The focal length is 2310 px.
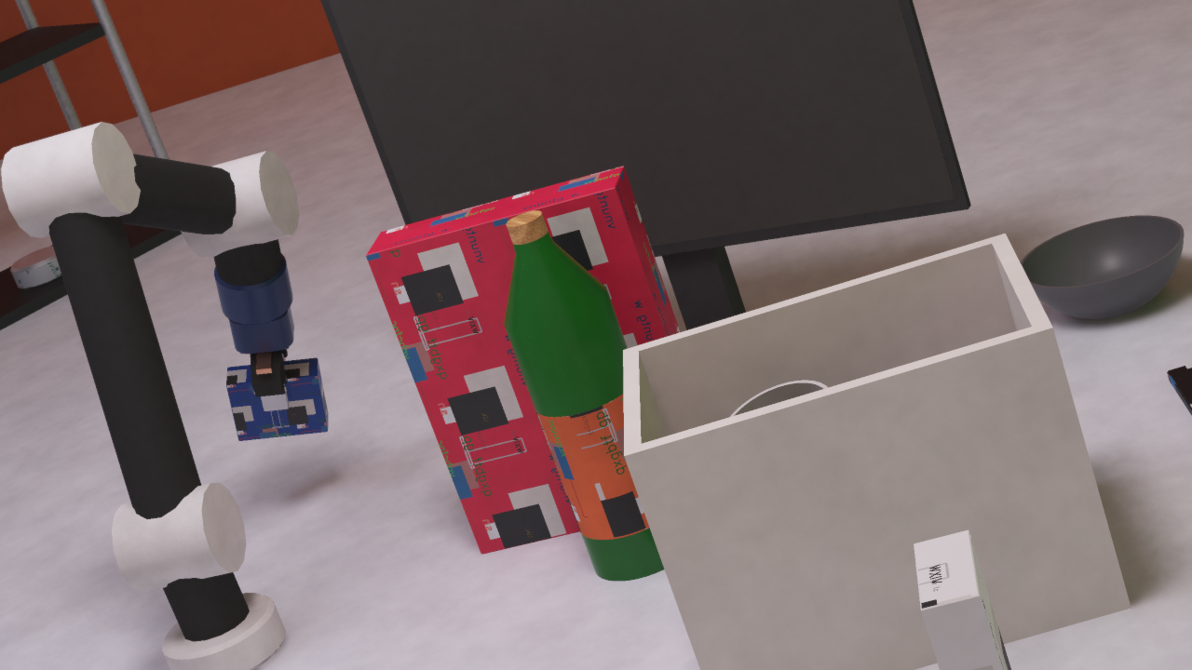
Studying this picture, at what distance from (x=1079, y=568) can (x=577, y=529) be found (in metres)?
0.547

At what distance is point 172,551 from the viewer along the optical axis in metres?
1.936

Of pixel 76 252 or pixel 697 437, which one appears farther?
pixel 76 252

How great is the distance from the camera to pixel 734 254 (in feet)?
8.381

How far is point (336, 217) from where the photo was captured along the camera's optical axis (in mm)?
3242

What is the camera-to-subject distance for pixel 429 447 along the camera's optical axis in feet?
7.610

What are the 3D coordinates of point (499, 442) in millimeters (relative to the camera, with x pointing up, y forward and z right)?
(-93, 1994, -83)

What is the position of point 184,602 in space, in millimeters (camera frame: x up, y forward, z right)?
(-228, 1966, -350)

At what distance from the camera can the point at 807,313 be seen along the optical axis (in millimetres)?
1731

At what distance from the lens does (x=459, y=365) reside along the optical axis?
197.0cm

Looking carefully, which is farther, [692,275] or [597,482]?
[692,275]

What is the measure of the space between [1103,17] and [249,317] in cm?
130.8

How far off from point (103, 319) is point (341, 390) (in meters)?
0.657

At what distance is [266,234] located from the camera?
6.786 feet

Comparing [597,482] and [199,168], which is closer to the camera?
[597,482]

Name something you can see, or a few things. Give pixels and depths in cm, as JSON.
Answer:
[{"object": "box", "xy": [280, 422], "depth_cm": 224.4}, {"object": "bowl", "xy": [1104, 261], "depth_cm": 214.2}]

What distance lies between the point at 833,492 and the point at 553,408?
0.340m

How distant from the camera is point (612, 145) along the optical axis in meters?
2.177
